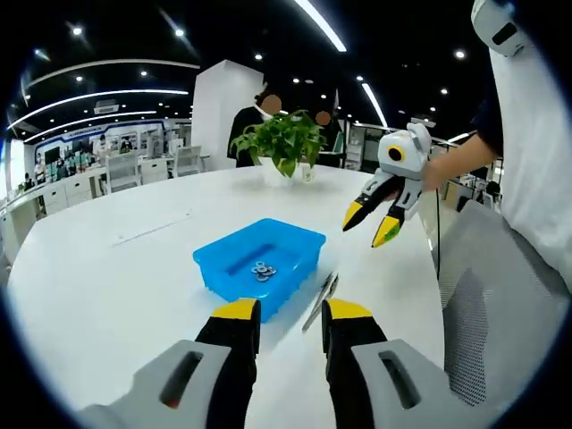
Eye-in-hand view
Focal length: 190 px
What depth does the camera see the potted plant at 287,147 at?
It's 70.0 cm away.

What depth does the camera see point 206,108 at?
It's 285.9 cm away.

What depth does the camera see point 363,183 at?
It's 108.8 cm away.

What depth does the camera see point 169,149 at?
It's 298.0 cm away.

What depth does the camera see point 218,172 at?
It's 112.9 cm away.

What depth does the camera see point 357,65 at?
It's 271.6 cm away.

